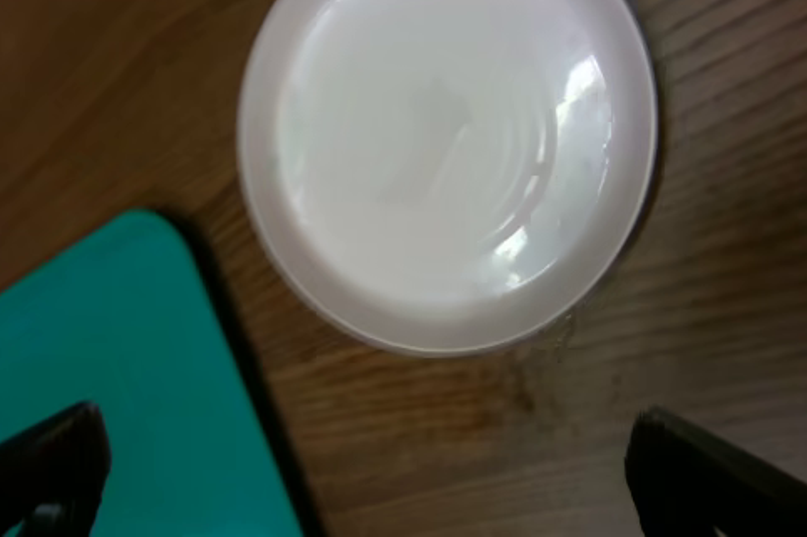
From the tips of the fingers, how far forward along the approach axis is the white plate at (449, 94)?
~18.3 cm
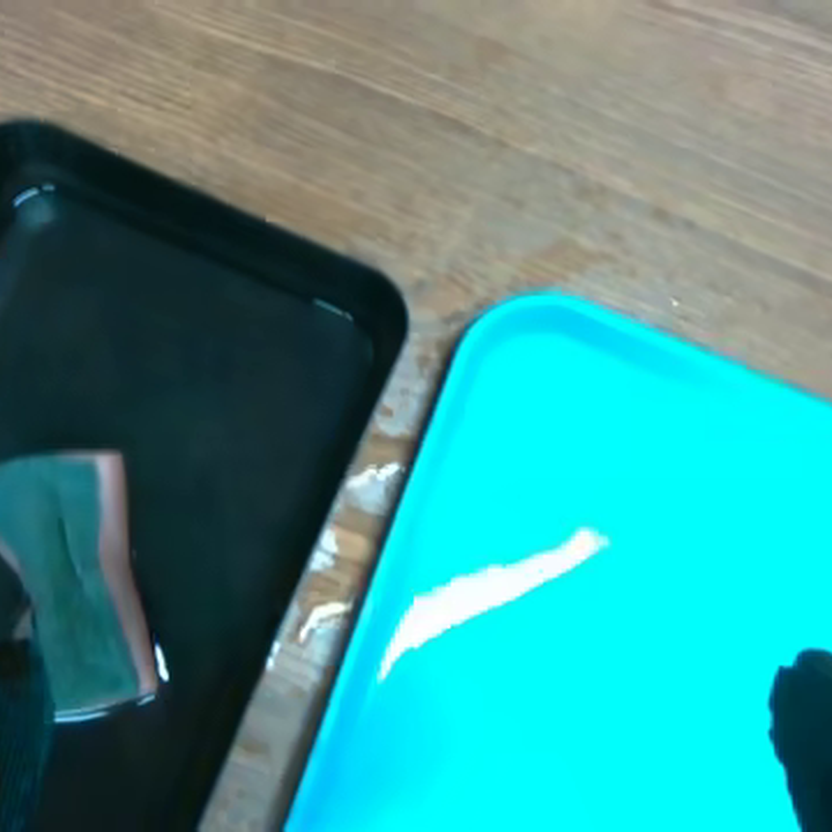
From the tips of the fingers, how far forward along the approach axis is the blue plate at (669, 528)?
~21.6 cm
